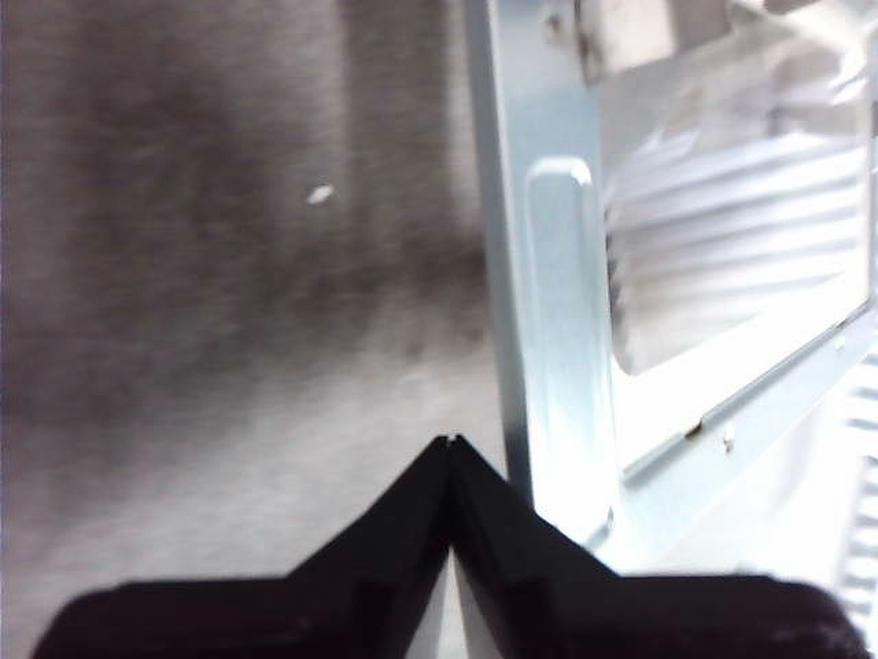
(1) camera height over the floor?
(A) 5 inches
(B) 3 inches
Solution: (A) 5 inches
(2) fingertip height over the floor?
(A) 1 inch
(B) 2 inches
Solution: (B) 2 inches
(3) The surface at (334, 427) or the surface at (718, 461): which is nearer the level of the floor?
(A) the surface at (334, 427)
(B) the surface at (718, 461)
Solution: (A) the surface at (334, 427)
